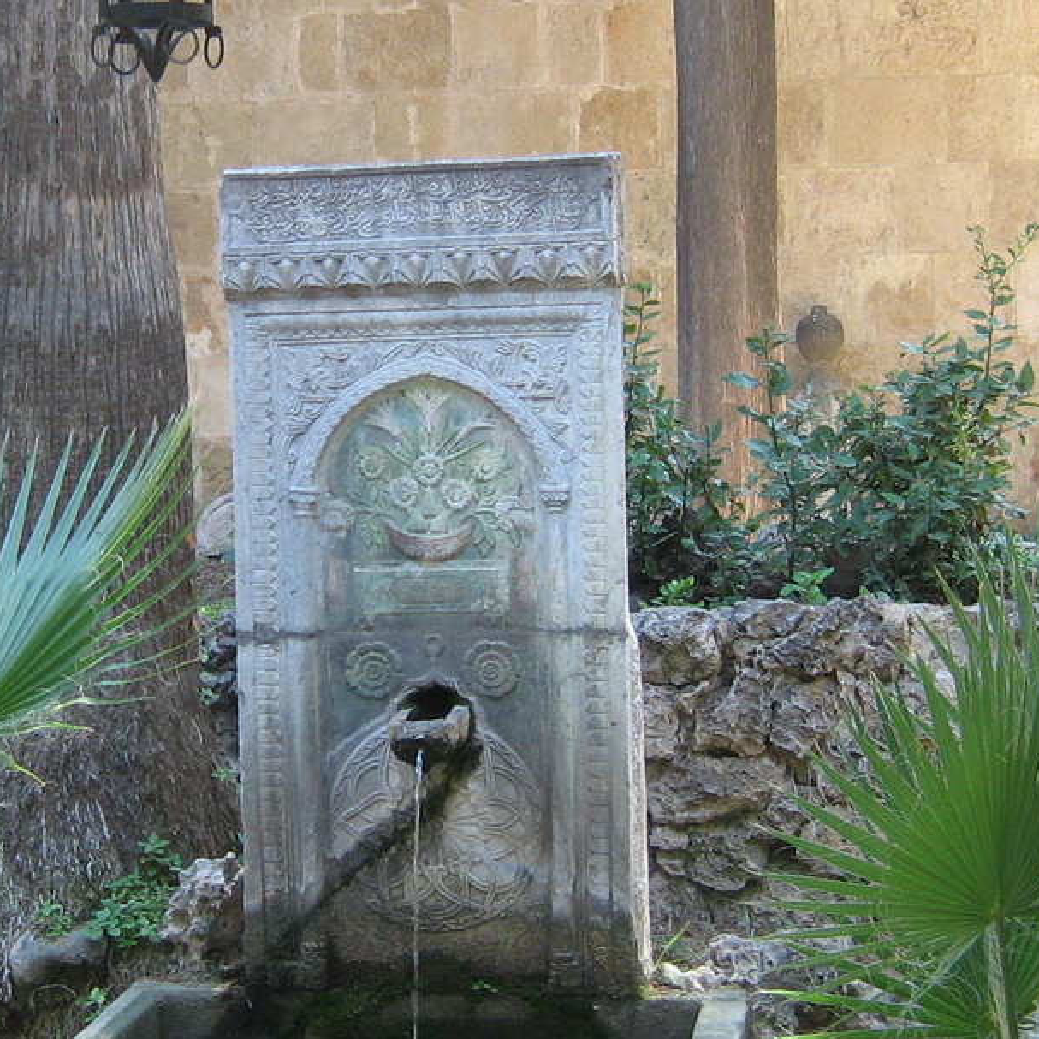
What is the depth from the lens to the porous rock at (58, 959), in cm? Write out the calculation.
Edge pixels: (8, 958), (109, 958)
Real span across the view ≈ 24.3 cm
Apparent span = 109 - 8 = 101 px
Focal length ≈ 2210 px
Distance = focal length × real span / apparent span = 2210 × 24.3 / 101 = 531.7 cm
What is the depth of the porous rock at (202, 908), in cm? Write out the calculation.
Edge pixels: (202, 858), (202, 959)
Real span across the view ≈ 23.4 cm
Apparent span = 959 - 858 = 101 px
Distance = focal length × real span / apparent span = 2210 × 23.4 / 101 = 512.0 cm
